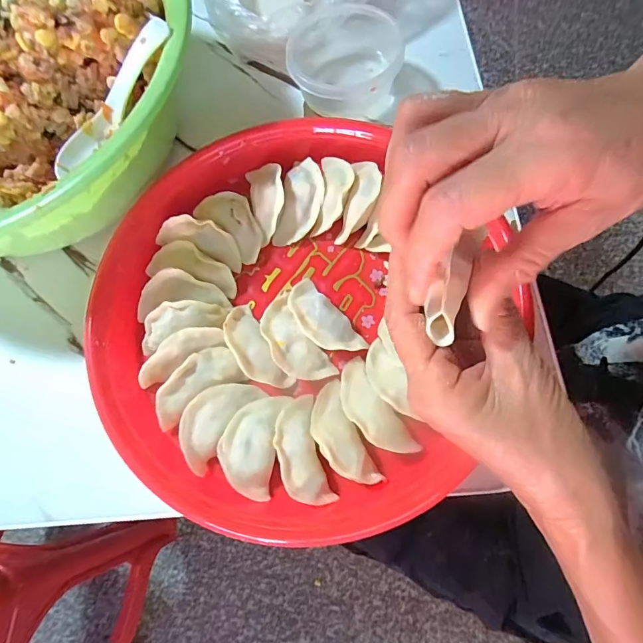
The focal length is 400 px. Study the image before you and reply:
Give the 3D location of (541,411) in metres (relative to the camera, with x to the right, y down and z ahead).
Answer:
(0.096, 0.039, 0.177)

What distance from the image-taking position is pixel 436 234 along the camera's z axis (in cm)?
15.3

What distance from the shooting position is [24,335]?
1.111 feet

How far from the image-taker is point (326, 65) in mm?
390

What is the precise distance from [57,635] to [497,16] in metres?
1.896

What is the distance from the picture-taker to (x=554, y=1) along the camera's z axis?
112.9 cm

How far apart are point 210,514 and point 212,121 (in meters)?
0.369

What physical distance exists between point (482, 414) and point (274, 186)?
242mm

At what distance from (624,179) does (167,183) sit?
1.038 ft

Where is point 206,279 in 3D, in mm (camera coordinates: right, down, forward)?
(-92, -34, 324)

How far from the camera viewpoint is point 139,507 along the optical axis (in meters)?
0.293

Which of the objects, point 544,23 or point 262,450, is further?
point 544,23

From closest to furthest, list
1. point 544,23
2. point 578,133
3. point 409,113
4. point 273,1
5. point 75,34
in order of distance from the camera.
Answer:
point 578,133 < point 409,113 < point 75,34 < point 273,1 < point 544,23

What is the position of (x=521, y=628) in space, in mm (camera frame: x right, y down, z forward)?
(187, 287, 378)

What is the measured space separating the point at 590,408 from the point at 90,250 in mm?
434

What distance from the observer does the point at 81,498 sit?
0.990 feet

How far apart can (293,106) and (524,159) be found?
30.7cm

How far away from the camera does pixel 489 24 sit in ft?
3.810

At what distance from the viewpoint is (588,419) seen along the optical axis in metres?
0.311

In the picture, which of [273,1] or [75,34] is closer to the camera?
[75,34]

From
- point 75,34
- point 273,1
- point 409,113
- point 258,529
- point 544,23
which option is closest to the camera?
point 409,113

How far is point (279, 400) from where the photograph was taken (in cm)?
29.4

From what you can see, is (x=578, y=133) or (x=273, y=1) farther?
(x=273, y=1)
